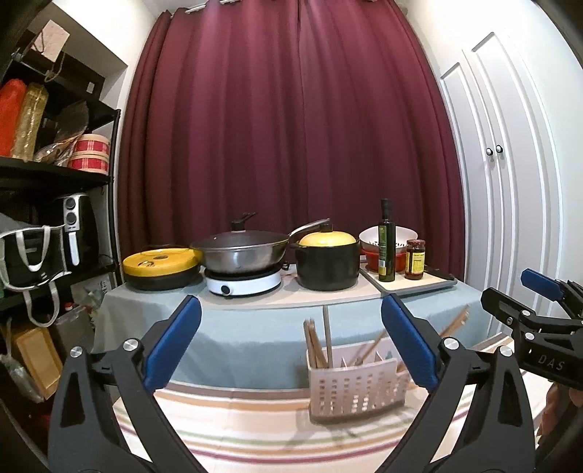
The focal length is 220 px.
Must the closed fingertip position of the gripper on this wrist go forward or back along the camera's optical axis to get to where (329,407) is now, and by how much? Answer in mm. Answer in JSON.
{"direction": "forward", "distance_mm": 165}

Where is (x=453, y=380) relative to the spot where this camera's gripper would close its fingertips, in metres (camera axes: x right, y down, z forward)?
(0.053, 0.013, -0.083)

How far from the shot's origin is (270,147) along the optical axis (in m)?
1.022

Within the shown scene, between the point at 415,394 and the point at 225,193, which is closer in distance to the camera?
the point at 415,394

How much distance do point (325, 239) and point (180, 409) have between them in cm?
60.8

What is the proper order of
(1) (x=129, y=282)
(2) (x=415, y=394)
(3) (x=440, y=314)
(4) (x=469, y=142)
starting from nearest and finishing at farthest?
(2) (x=415, y=394), (3) (x=440, y=314), (1) (x=129, y=282), (4) (x=469, y=142)

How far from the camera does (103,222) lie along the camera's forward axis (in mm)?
773

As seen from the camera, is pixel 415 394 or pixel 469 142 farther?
pixel 469 142

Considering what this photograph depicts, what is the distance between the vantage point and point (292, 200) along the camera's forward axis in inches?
43.02

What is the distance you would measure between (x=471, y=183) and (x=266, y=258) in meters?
1.093

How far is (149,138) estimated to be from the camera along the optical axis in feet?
3.040

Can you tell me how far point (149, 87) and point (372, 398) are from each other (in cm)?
158.8

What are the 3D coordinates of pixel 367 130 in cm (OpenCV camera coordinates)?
(38.5, -53.3, 100.6)

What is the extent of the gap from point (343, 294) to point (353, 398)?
0.382 metres

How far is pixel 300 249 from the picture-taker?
2.316 feet

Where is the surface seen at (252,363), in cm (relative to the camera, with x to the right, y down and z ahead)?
(-10.4, 33.6, 51.4)

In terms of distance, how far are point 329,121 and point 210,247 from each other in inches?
31.84

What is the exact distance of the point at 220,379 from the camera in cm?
51.6

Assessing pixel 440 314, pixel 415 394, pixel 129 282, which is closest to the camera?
pixel 415 394

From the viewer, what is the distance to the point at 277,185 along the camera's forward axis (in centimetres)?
105.2

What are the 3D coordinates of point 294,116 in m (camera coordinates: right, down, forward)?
(0.015, -0.587, 0.997)

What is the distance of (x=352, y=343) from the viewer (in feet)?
1.668

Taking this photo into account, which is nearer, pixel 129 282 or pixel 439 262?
pixel 129 282

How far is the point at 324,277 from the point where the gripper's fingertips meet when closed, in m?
0.572

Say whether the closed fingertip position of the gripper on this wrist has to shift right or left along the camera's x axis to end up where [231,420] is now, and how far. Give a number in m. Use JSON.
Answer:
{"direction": "left", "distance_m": 0.115}

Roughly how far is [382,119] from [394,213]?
0.483 metres

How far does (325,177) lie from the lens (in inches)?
39.58
